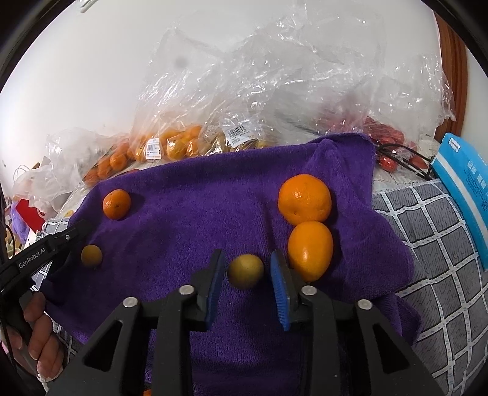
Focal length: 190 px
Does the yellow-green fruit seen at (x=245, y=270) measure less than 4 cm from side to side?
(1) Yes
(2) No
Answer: (1)
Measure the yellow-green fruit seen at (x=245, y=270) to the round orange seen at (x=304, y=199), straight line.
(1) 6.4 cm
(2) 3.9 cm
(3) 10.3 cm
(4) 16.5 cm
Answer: (1)
